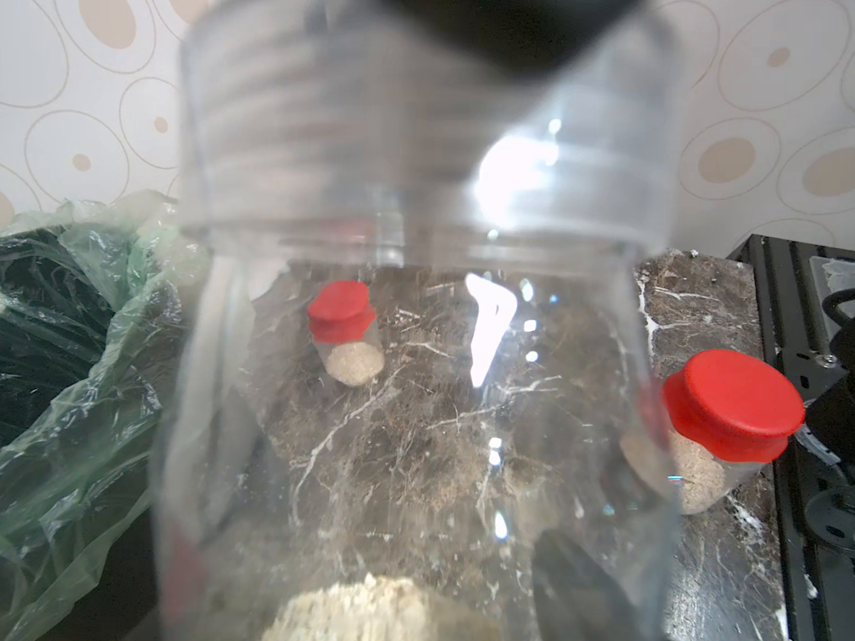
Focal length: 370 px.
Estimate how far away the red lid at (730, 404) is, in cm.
25.9
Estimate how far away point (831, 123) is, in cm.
43.7
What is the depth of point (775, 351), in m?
0.411
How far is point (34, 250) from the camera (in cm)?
24.4
